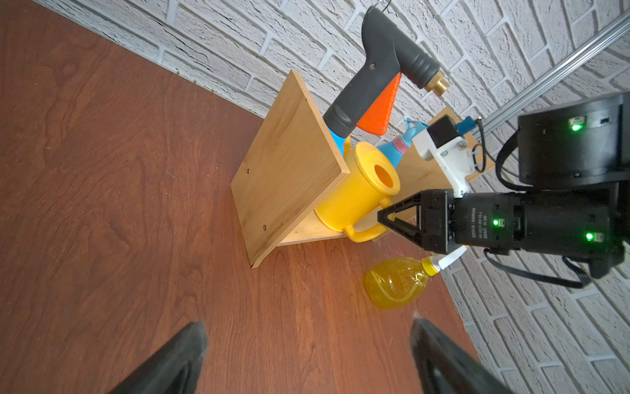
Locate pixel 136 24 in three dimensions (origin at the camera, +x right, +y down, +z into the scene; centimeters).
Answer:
(-33.1, -31.9, 42.1)

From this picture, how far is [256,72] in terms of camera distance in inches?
20.51

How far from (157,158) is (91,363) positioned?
0.815ft

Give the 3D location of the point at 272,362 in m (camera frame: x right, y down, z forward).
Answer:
(-0.050, 0.197, 0.292)

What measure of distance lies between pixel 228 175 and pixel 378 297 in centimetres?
37.0

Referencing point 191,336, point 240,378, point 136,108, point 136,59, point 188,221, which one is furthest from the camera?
point 136,59

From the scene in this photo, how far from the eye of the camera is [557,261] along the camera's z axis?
56.4cm

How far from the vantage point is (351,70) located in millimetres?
549

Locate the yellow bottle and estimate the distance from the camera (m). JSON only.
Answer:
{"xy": [395, 283], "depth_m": 0.429}

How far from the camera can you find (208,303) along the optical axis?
28.4 centimetres

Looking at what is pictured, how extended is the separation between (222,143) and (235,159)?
0.126ft

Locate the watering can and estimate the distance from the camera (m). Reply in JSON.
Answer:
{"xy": [351, 201], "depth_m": 0.343}

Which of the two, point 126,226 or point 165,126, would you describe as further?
point 165,126

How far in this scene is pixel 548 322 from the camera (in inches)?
21.92

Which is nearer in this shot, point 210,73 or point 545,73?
point 210,73

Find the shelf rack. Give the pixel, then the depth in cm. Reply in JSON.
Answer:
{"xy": [289, 163], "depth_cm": 26.8}

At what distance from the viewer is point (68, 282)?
22.0cm

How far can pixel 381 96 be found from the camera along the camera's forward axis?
9.80 inches

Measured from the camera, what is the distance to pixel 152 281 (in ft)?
0.86

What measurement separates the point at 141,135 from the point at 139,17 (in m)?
0.24
